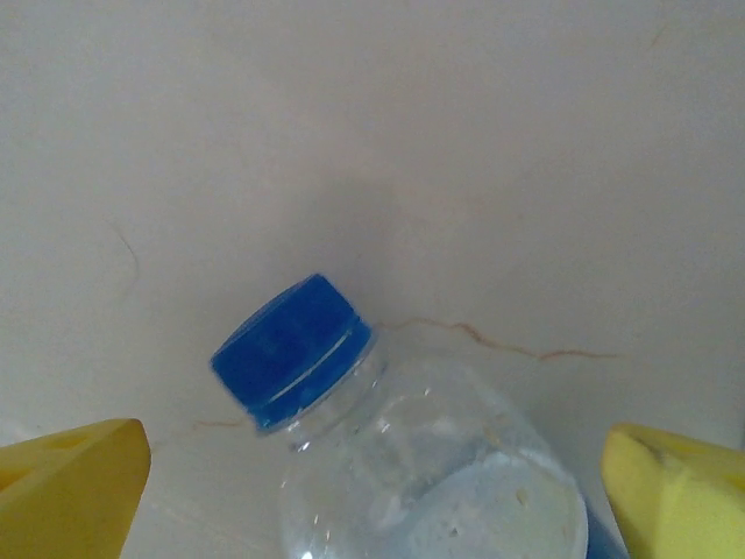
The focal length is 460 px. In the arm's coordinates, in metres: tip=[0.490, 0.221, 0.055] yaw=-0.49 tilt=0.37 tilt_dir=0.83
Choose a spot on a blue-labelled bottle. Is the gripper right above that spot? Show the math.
Blue-labelled bottle: at (417, 465)
Spot straight below the gripper: (364, 388)
Offset right in the image ≈ 0.013 m
Offset up in the image ≈ -0.017 m
Image right, in the arm's axes = (cos(yaw), sin(yaw)) = (cos(-0.49), sin(-0.49)) = (0.882, -0.471)
Image up, in the arm's axes = (-sin(yaw), cos(yaw)) = (0.471, 0.882)
Move = offset right · image right + offset up · image up = 0.013 · (0.882, -0.471) + (-0.017) · (0.471, 0.882) = (0.003, -0.021) m
Target = tip + move = (0.490, 0.221) + (0.003, -0.021) = (0.493, 0.200) m
Distance to move = √(0.003² + (-0.021)²) = 0.021 m
Lined up (within 0.02 m)? 0.021 ≥ 0.02, so no
